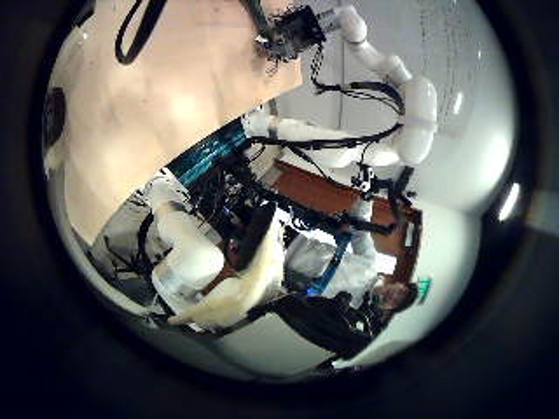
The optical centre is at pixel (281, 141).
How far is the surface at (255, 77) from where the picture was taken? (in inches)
18.8 in.

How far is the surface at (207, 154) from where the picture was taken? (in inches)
17.6 in.

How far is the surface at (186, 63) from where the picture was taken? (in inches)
10.5 in.

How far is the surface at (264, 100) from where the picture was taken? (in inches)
21.7 in.

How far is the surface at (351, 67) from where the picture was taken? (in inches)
34.6 in.

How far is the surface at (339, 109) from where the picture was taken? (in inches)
45.0 in.

